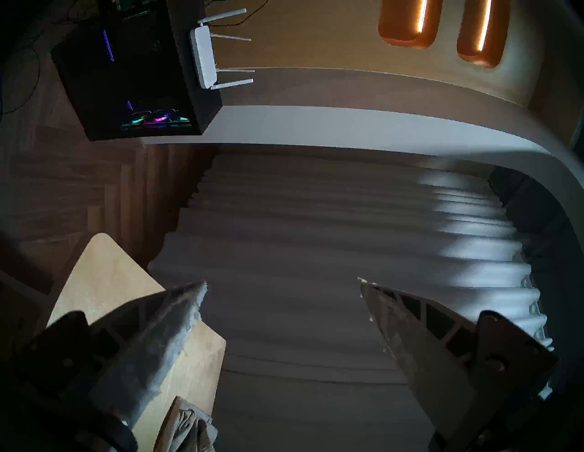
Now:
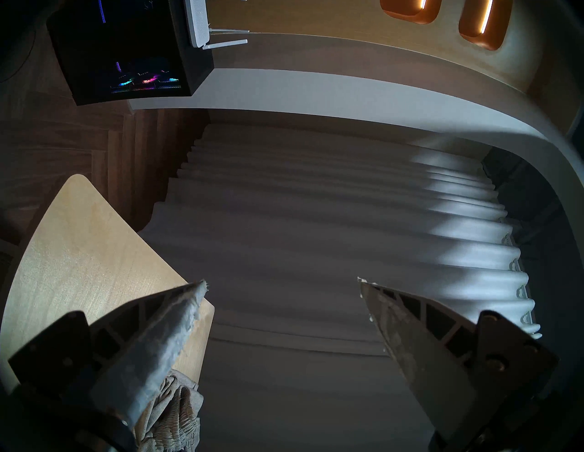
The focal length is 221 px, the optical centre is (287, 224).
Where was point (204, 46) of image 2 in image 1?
[212, 86]
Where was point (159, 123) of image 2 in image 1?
[170, 156]
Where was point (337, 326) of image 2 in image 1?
[350, 355]
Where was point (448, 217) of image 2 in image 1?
[458, 237]
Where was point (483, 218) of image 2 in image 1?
[492, 236]
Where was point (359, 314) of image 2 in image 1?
[372, 342]
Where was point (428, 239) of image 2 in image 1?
[438, 261]
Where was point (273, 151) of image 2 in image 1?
[280, 179]
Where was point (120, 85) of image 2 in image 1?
[131, 122]
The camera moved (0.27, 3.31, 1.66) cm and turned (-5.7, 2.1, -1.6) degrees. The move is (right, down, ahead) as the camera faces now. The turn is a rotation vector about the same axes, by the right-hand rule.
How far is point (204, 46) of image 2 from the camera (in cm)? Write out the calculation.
In image 1: (212, 86)
Lens distortion: too large to triangulate
Estimated depth: about 67.4 cm
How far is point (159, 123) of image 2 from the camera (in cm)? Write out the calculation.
In image 1: (170, 156)
Lens distortion: too large to triangulate
Estimated depth: about 137.4 cm
